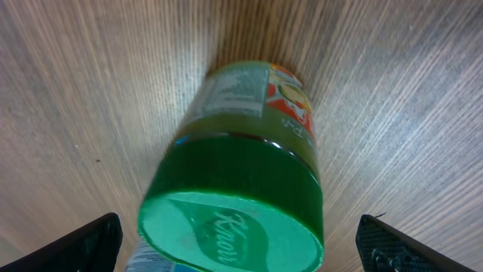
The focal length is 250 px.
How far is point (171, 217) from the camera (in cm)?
7.8
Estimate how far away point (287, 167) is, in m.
0.075
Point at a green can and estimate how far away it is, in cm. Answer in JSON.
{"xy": [230, 212], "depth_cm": 7.1}
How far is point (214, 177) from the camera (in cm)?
6.8
